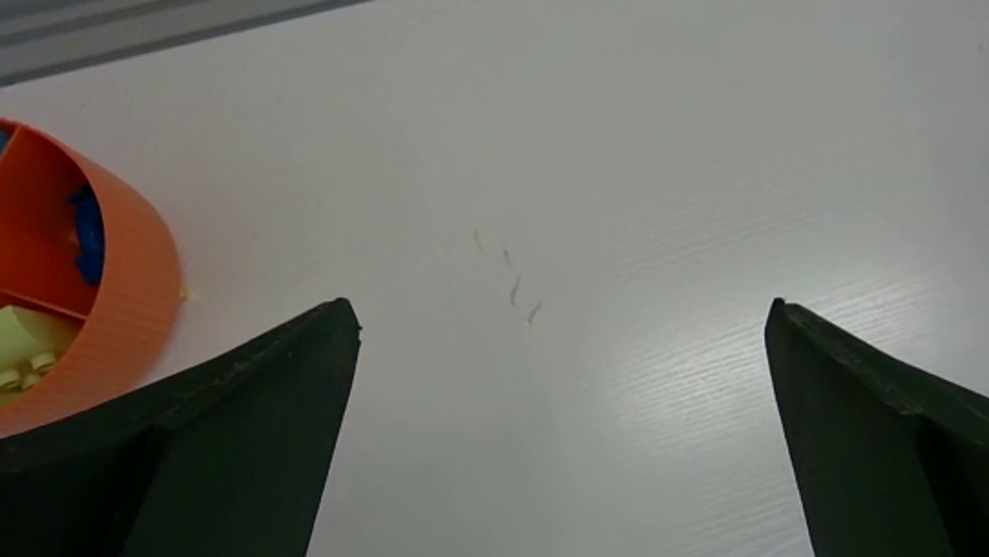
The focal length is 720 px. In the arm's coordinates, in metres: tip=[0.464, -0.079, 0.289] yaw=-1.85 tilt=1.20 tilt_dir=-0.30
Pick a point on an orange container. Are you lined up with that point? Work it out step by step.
Orange container: pixel (128, 315)
Spot straight below the gripper: (548, 416)
Gap right in the image ≈ -0.201 m
Gap up in the image ≈ 0.041 m
Image right, in the arm's axes = (cos(yaw), sin(yaw)) = (cos(-1.85), sin(-1.85)) = (-0.276, -0.961)
Image up, in the arm's axes = (-sin(yaw), cos(yaw)) = (0.961, -0.276)
Move = gap right * image right + gap up * image up = -0.201 * (-0.276, -0.961) + 0.041 * (0.961, -0.276) = (0.095, 0.182) m
Target = tip + move = (0.464, -0.079) + (0.095, 0.182) = (0.559, 0.103) m
Length of the move = sqrt(0.095^2 + 0.182^2) = 0.205 m
Lined up (within 0.02 m)? 0.205 >= 0.02, so no
